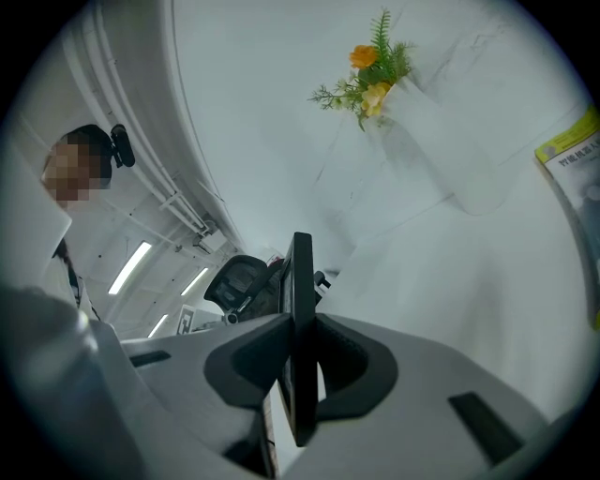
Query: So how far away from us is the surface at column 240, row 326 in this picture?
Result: 7.7 cm.
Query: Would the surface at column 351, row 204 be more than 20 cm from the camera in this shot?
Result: Yes.
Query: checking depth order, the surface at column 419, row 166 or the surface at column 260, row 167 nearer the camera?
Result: The surface at column 419, row 166.
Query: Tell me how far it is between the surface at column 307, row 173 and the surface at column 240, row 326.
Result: 52.9 cm.
